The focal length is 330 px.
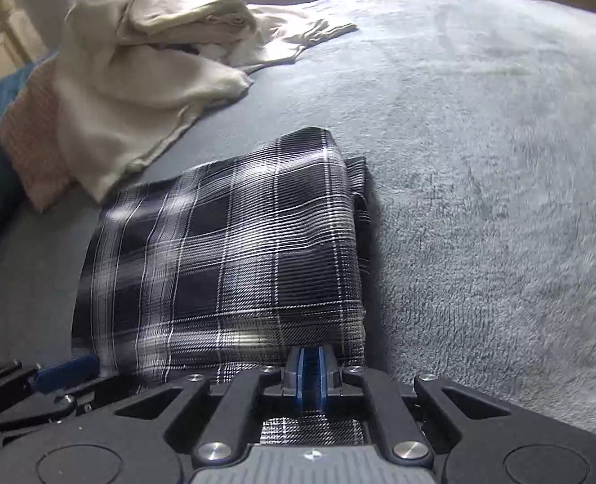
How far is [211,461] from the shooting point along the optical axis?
0.051 metres

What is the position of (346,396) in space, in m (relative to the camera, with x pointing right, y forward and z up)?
(0.013, 0.081, -0.040)

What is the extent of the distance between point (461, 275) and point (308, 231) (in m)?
0.092

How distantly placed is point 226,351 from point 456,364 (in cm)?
11.7

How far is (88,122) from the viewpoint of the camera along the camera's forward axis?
37.4cm

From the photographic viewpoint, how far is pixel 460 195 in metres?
0.209

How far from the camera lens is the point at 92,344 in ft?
0.677

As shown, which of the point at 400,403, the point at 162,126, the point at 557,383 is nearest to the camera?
the point at 400,403

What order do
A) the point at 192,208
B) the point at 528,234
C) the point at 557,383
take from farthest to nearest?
1. the point at 192,208
2. the point at 528,234
3. the point at 557,383

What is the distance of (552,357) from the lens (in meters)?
0.130

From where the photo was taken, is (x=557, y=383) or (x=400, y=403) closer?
(x=400, y=403)

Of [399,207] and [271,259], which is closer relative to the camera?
[271,259]

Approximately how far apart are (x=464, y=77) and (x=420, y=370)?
0.312 metres

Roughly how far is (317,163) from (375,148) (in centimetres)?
8.7

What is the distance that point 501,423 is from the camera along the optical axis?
0.056 metres

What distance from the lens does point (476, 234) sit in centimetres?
18.8

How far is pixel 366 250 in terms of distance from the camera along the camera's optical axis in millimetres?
204

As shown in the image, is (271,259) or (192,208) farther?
(192,208)

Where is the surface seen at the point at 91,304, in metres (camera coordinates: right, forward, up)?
(-0.160, 0.219, -0.045)

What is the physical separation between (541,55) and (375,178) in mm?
344

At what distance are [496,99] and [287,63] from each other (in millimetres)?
289

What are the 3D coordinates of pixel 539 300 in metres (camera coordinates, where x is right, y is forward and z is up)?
(0.136, 0.150, -0.030)

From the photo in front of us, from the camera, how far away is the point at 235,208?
0.667 feet
